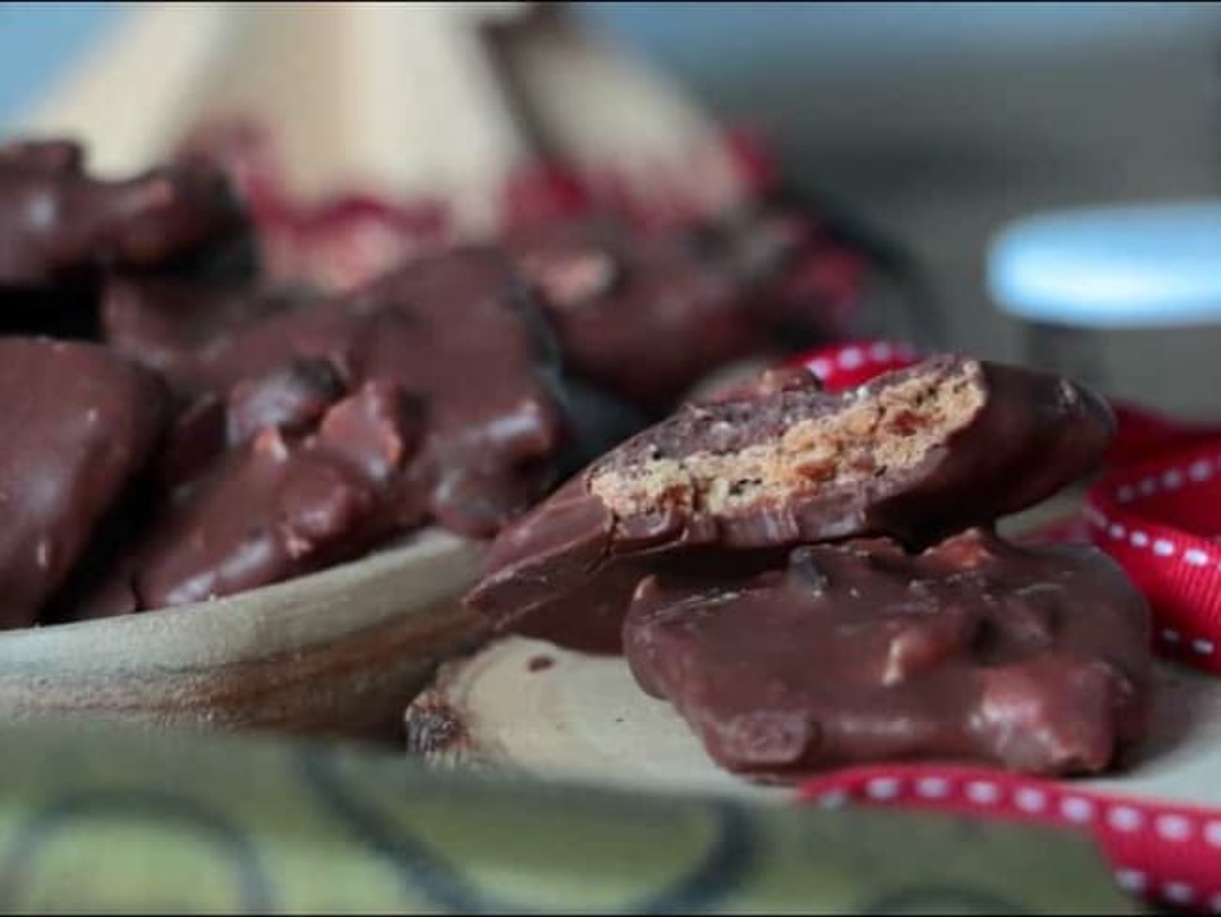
Measured from the camera, the crunchy biscuit filling at (804,451) is 31.9 centimetres away.
The true length of the crunchy biscuit filling at (804,451), not its pixel size, is 4.2 centimetres.
